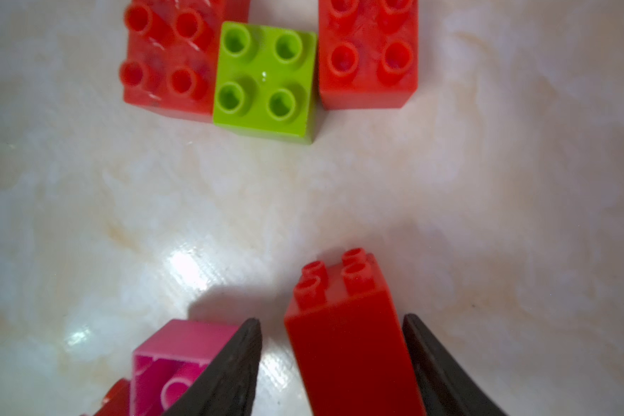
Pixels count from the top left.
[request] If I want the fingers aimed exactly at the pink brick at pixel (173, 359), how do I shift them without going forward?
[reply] Left: 2.3 in; down: 0.1 in
